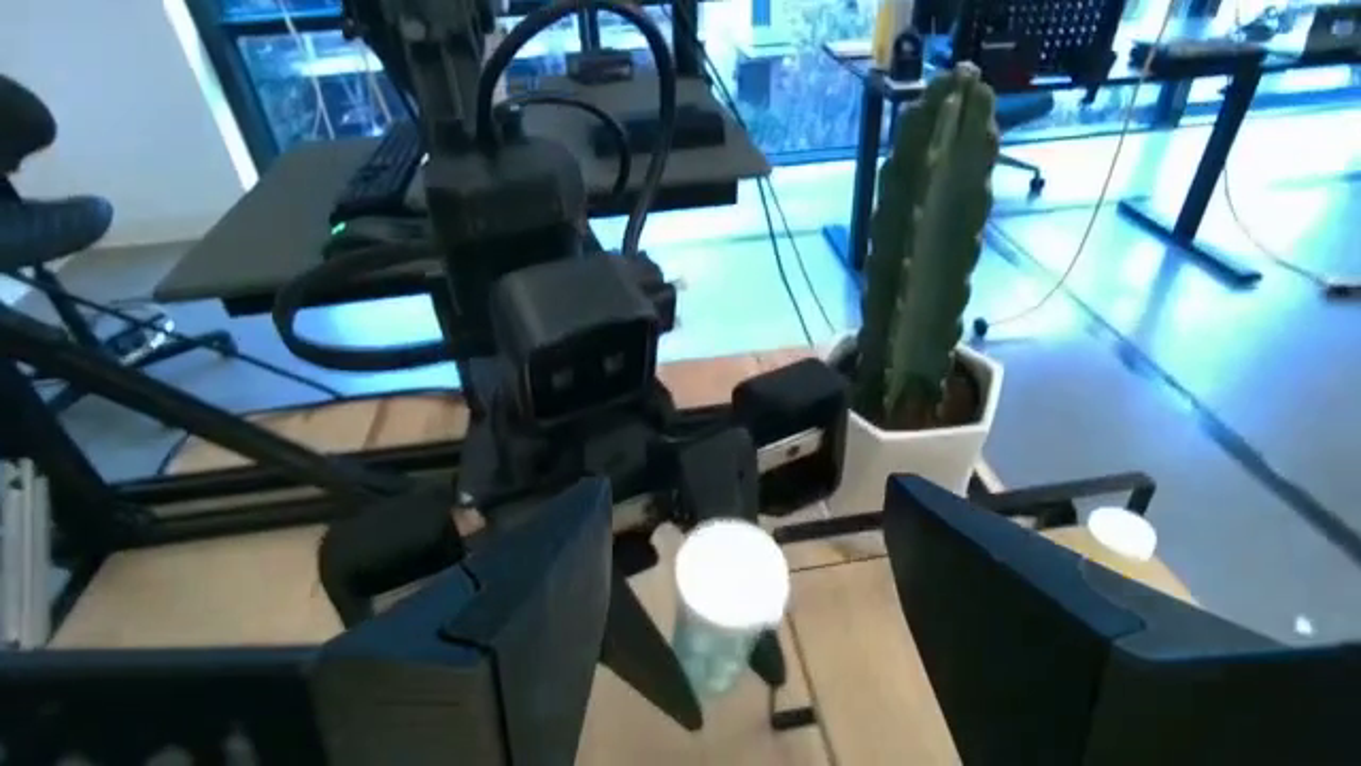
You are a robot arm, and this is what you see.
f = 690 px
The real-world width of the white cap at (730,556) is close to 1.0in.
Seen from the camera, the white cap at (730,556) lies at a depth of 6.3in.
